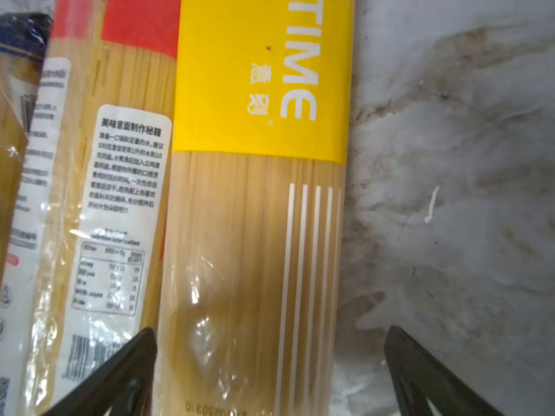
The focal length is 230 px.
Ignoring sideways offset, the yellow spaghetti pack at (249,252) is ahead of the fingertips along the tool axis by 2cm.
